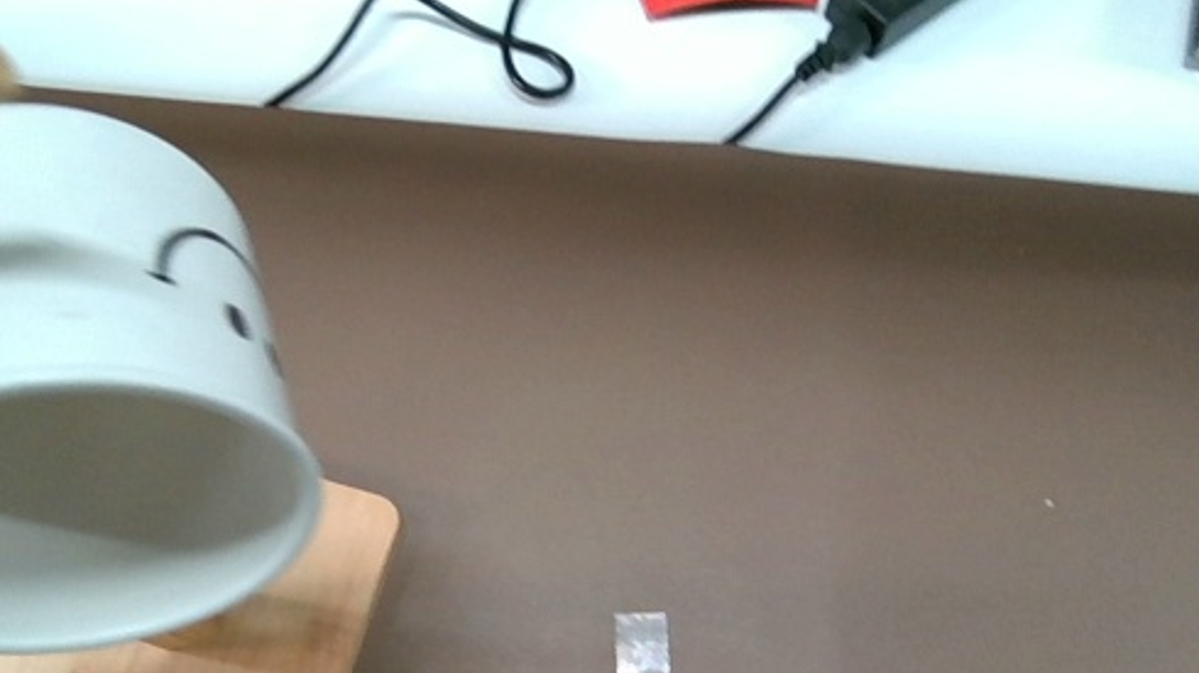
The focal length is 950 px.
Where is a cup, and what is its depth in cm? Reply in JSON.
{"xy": [69, 468], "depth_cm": 22.3}
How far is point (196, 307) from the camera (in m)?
0.185
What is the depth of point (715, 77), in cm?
55.7
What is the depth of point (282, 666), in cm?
42.0
